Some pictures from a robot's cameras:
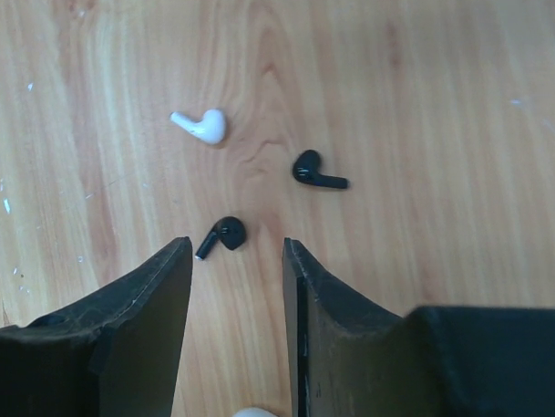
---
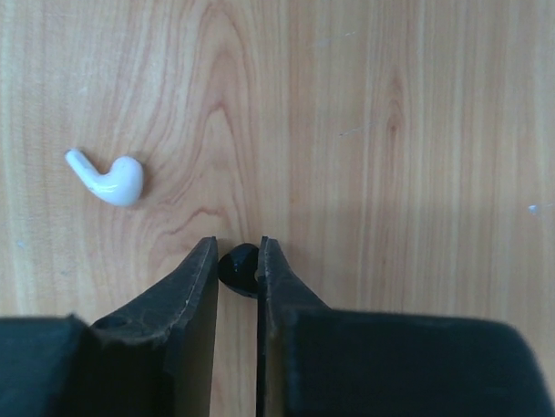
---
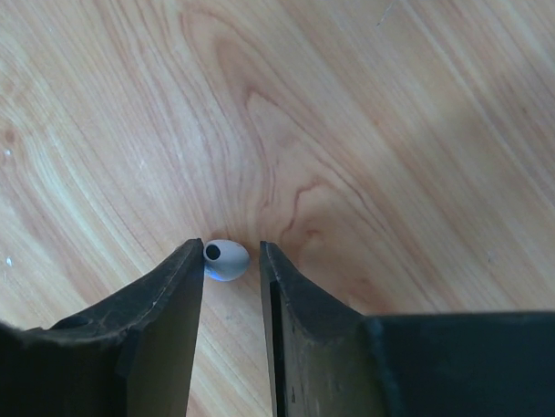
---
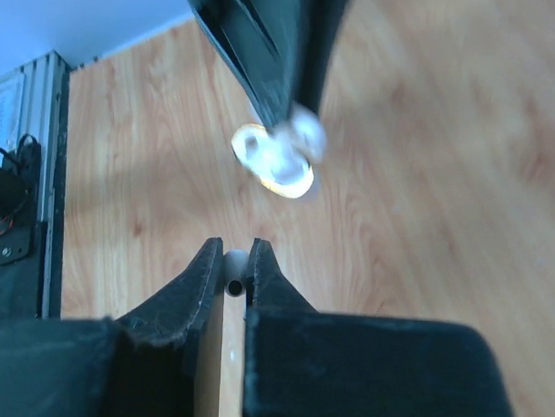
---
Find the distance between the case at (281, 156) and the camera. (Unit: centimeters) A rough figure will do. The camera is 20cm from the case at (281, 156).
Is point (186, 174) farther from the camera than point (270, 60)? yes
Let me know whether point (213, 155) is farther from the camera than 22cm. yes
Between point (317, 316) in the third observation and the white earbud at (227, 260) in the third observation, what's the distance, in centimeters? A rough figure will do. approx 8cm
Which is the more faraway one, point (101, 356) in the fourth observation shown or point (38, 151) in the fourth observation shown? It would be point (38, 151) in the fourth observation shown.
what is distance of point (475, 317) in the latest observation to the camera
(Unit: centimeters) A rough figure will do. It's about 35cm away.
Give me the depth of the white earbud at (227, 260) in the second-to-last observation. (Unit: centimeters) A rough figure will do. The camera is 15cm from the white earbud at (227, 260) in the second-to-last observation.
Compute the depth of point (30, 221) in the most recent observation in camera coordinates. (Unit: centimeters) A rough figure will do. Point (30, 221) in the most recent observation sits about 52cm away.
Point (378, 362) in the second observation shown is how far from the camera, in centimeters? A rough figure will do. Close to 3cm.
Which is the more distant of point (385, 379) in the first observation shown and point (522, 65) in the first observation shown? Looks like point (522, 65) in the first observation shown.
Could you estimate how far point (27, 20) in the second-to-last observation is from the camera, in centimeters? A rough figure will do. 15cm.
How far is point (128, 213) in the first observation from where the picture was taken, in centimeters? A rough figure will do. I'd say 22cm.
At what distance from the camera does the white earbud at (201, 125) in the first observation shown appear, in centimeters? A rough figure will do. 20cm from the camera.
